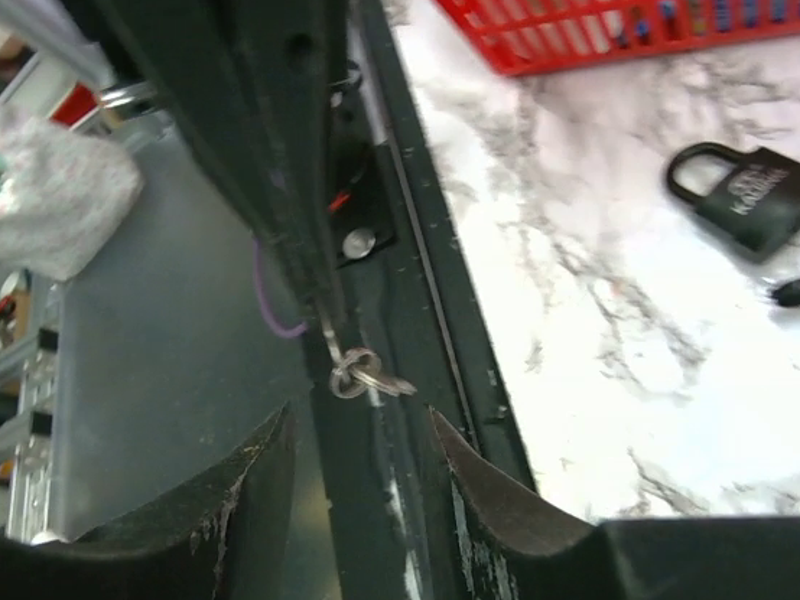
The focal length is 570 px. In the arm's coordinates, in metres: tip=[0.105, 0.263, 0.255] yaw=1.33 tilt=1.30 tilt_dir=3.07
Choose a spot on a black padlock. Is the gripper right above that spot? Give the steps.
Black padlock: pixel (770, 196)
Where the gripper would land: (578, 504)
Error right in the picture ≈ 0.133 m
Error up in the picture ≈ 0.153 m
Picture right, in the arm's axes = (cos(yaw), sin(yaw)) = (cos(1.33), sin(1.33)) = (0.238, 0.971)
Picture up, in the arm's axes = (-sin(yaw), cos(yaw)) = (-0.971, 0.238)
Move = error right * picture right + error up * picture up = 0.133 * (0.238, 0.971) + 0.153 * (-0.971, 0.238) = (-0.117, 0.166) m
New position = tip + move = (0.105, 0.263) + (-0.117, 0.166) = (-0.012, 0.429) m
Distance to move = sqrt((-0.117)^2 + 0.166^2) = 0.203 m
Lined up (within 0.02 m)? 0.203 >= 0.02, so no
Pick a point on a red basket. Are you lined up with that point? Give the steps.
Red basket: pixel (526, 35)
Where the gripper would land: (578, 504)
Error right in the picture ≈ 0.022 m, after correcting for the viewing angle (in raw pixels, the point is left of the landing spot)
Error up in the picture ≈ 0.322 m
Picture right, in the arm's axes = (cos(yaw), sin(yaw)) = (cos(1.33), sin(1.33)) = (0.238, 0.971)
Picture up, in the arm's axes = (-sin(yaw), cos(yaw)) = (-0.971, 0.238)
Move = error right * picture right + error up * picture up = 0.022 * (0.238, 0.971) + 0.322 * (-0.971, 0.238) = (-0.307, 0.098) m
New position = tip + move = (0.105, 0.263) + (-0.307, 0.098) = (-0.202, 0.361) m
Distance to move = sqrt((-0.307)^2 + 0.098^2) = 0.322 m
Lined up (within 0.02 m)? 0.322 >= 0.02, so no
